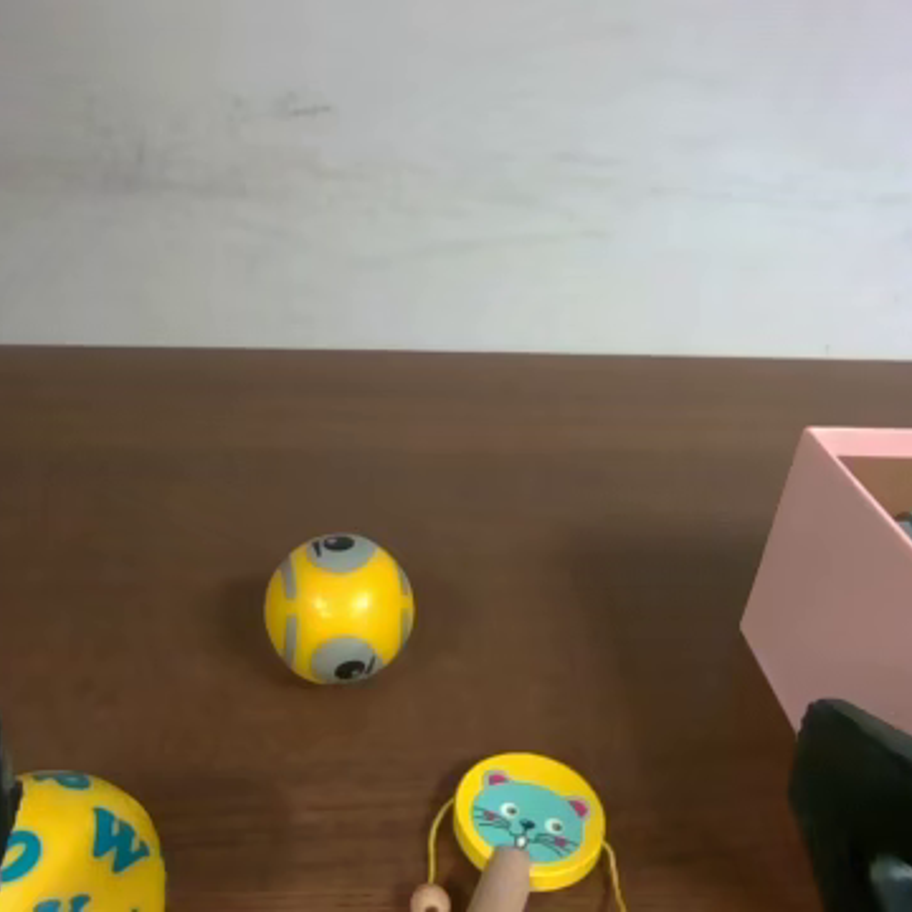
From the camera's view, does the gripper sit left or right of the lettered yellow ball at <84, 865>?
right
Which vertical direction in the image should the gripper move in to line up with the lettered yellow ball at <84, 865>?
down
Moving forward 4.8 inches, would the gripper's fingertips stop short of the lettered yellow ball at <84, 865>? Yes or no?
no
